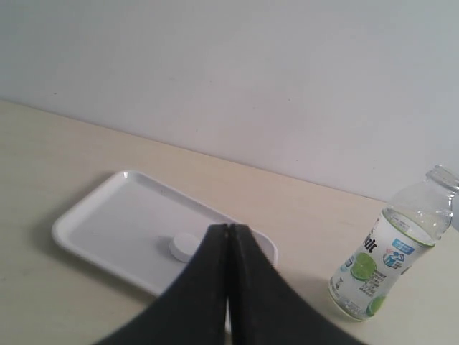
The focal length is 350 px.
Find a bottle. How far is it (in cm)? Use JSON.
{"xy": [391, 256], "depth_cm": 41.8}
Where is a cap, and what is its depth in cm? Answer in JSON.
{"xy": [183, 246], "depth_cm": 43.1}
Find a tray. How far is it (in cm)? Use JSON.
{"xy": [94, 218], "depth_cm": 42.6}
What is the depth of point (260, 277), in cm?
8.3
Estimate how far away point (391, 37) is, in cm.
65.8
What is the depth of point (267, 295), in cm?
7.6
